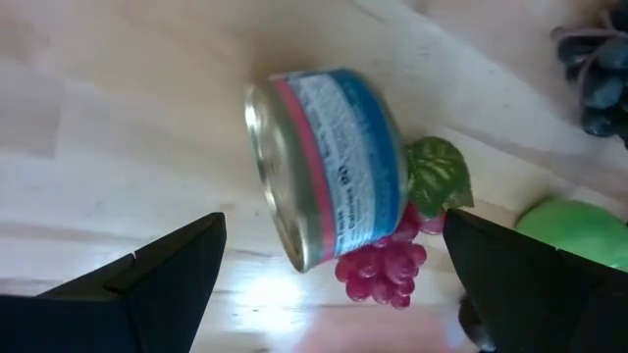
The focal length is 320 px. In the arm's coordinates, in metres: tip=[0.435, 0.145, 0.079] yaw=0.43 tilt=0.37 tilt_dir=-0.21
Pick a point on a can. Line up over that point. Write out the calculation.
Can: pixel (329, 168)
Going straight down, the gripper lands at: (341, 224)
Error right in the image ≈ -0.003 m
Error up in the image ≈ 0.020 m
Image right, in the arm's axes = (cos(yaw), sin(yaw)) = (cos(0.43), sin(0.43)) = (0.909, 0.417)
Image up, in the arm's axes = (-sin(yaw), cos(yaw)) = (-0.417, 0.909)
Move = error right × image right + error up × image up = -0.003 × (0.909, 0.417) + 0.020 × (-0.417, 0.909) = (-0.011, 0.017) m
Target = tip + move = (0.435, 0.145) + (-0.011, 0.017) = (0.424, 0.162) m
Distance to move = √((-0.011)² + 0.017²) = 0.02025 m
Lined up to begin with (within 0.02 m)? 0.02025 ≥ 0.02, so no
